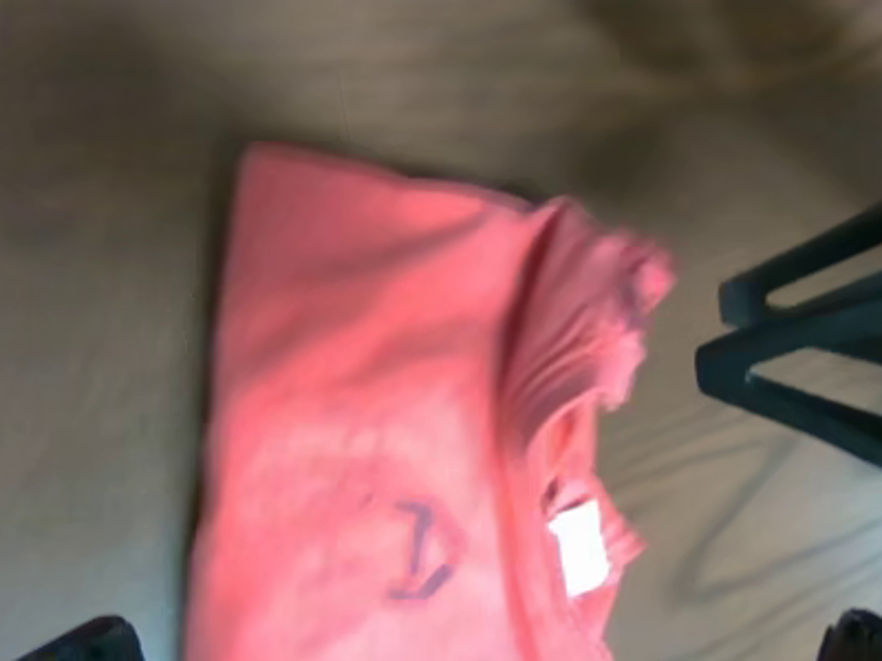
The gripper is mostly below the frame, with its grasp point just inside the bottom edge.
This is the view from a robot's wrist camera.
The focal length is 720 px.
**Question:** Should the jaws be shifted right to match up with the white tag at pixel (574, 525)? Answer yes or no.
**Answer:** yes

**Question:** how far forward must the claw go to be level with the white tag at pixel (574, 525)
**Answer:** 168 mm

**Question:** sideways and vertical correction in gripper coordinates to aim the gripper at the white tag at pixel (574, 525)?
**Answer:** right: 37 mm, down: 102 mm

